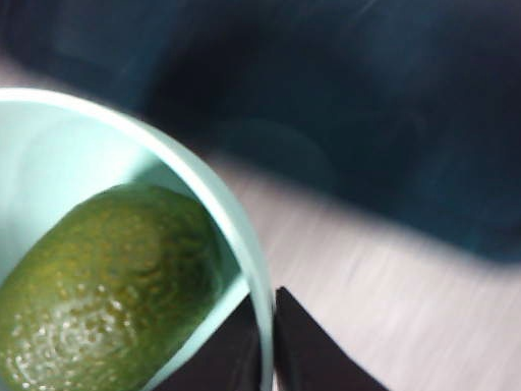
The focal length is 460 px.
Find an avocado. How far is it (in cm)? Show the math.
Position in the image: (108, 295)
Endpoints: (43, 237), (169, 357)
Size in pixels = √((169 − 43)² + (357 − 237)²) = 174 px
Physical size ≈ 4.6 cm
Distance = focal length × physical size / size in pixels = 460 × 4.6 / 174 = 12.2 cm
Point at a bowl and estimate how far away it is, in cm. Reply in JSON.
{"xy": [21, 154], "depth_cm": 13.6}
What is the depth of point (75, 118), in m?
0.13
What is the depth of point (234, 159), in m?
0.20
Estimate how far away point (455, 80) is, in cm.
17.7
